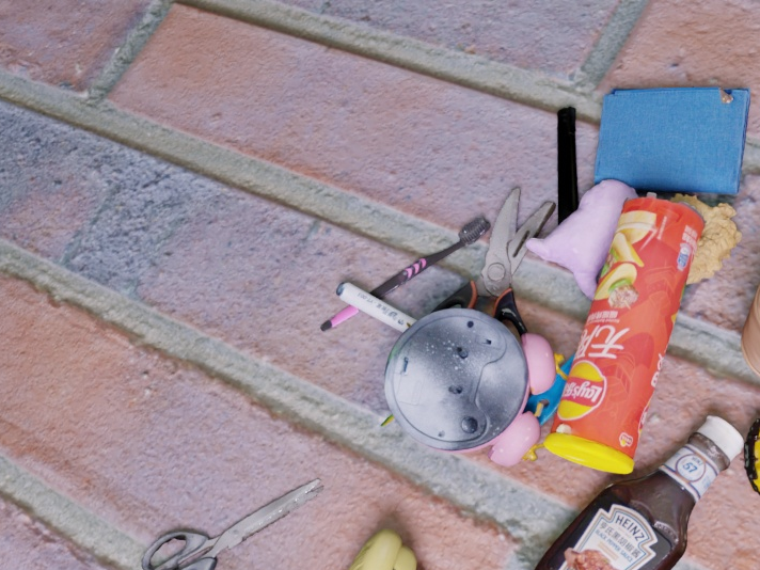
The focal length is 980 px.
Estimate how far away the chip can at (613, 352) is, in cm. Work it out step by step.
Opposite edges: (673, 202), (585, 467)
True size across the line of sight ≈ 22.1 cm
Size in the image = sqrt((673 - 585)^2 + (467 - 202)^2) = 279 px
Depth = focal length * true size / size in the image = 980 * 22.1 / 279 = 77.6 cm
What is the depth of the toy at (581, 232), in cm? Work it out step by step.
Opposite edges: (627, 185), (562, 267)
True size across the line of sight ≈ 9.3 cm
Size in the image = sqrt((627 - 562)^2 + (267 - 185)^2) = 105 px
Depth = focal length * true size / size in the image = 980 * 9.3 / 105 = 86.8 cm
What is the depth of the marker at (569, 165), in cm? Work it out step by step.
Opposite edges: (567, 106), (568, 216)
True size across the line of sight ≈ 10.4 cm
Size in the image = sqrt((568 - 567)^2 + (216 - 106)^2) = 110 px
Depth = focal length * true size / size in the image = 980 * 10.4 / 110 = 92.7 cm
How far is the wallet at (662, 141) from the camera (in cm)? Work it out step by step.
Opposite edges: (598, 141), (745, 141)
True size across the line of sight ≈ 13.5 cm
Size in the image = 745 - 598 = 147 px
Depth = focal length * true size / size in the image = 980 * 13.5 / 147 = 90.0 cm
